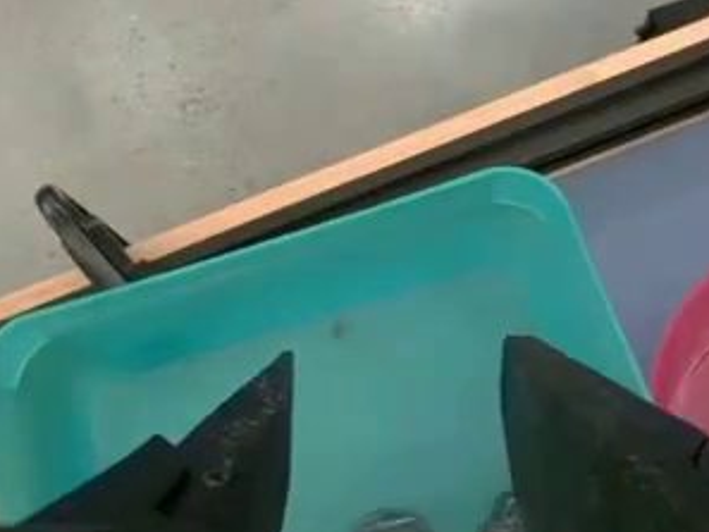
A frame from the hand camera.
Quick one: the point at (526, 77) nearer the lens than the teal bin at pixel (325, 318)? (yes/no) no
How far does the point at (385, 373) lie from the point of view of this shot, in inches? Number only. 11.3
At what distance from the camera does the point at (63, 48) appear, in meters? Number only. 1.354
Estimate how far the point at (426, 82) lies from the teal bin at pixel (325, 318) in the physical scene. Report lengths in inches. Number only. 39.2
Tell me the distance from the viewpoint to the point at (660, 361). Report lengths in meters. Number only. 0.251
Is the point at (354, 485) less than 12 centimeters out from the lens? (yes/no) no
